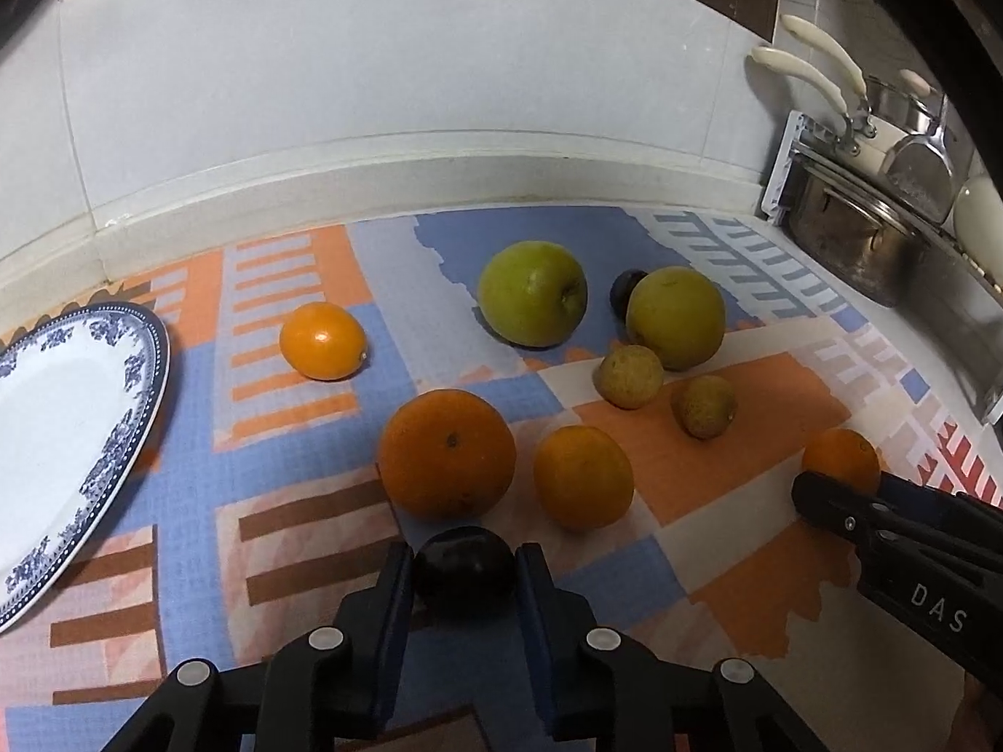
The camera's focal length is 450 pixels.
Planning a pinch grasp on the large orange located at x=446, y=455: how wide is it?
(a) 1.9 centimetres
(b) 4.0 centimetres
(b)
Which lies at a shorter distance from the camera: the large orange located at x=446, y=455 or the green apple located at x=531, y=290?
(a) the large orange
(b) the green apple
(a)
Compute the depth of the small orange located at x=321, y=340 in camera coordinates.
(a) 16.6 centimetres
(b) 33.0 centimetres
(a)
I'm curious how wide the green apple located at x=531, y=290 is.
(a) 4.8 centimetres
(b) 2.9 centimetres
(a)
